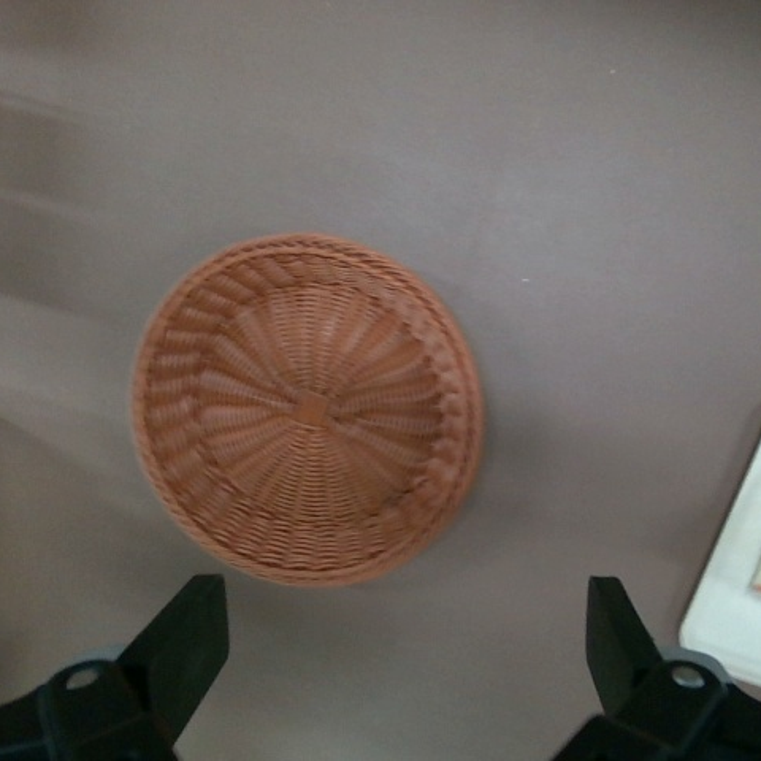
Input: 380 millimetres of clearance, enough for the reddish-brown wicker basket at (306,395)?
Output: yes
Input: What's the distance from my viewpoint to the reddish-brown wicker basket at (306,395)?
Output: 53.8 centimetres
